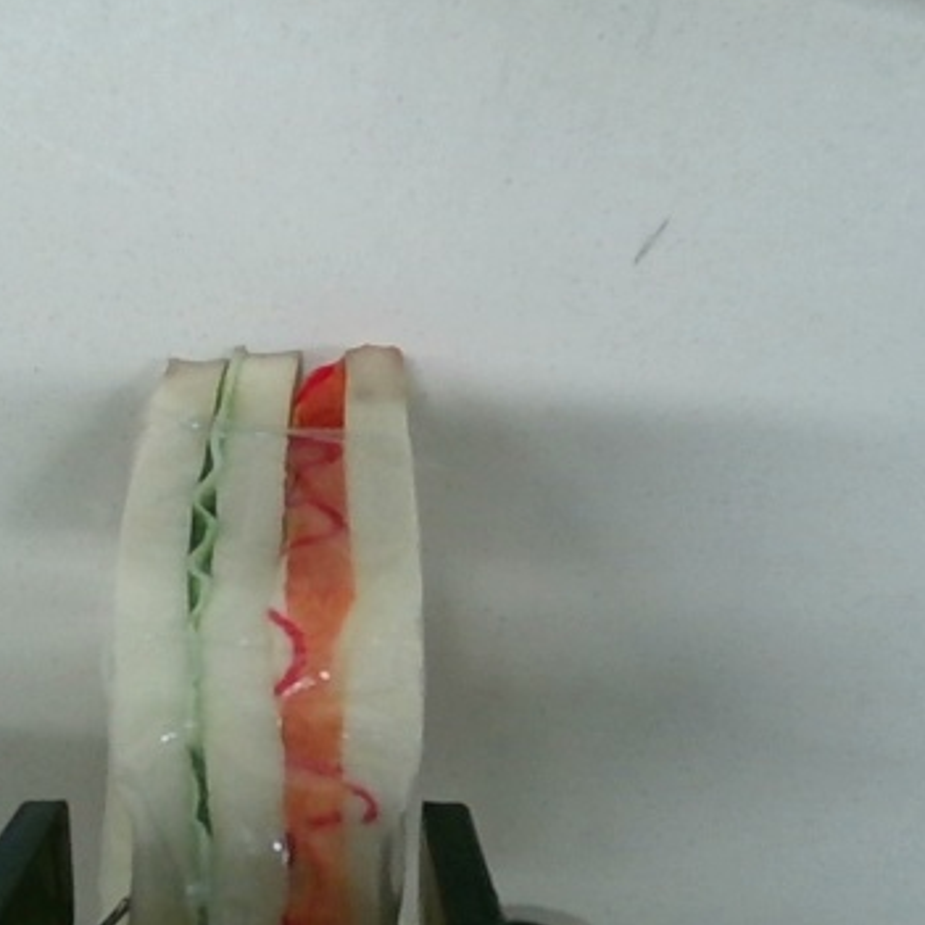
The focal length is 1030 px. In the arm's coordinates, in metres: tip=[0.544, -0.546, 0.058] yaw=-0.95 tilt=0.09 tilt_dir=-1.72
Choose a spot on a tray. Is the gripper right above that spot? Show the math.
Tray: at (744, 209)
Where the gripper would land: (250, 846)
Offset right in the picture ≈ 0.097 m
Offset up in the picture ≈ 0.101 m
Picture right, in the arm's axes = (cos(yaw), sin(yaw)) = (cos(-0.95), sin(-0.95)) = (0.582, -0.813)
Picture up, in the arm's axes = (-sin(yaw), cos(yaw)) = (0.813, 0.582)
Move = offset right × picture right + offset up × picture up = 0.097 × (0.582, -0.813) + 0.101 × (0.813, 0.582) = (0.139, -0.020) m
Target = tip + move = (0.544, -0.546) + (0.139, -0.020) = (0.683, -0.566) m
Length of the move = √(0.139² + (-0.020)²) = 0.140 m
Lined up (within 0.02 m)? 0.140 ≥ 0.02, so no
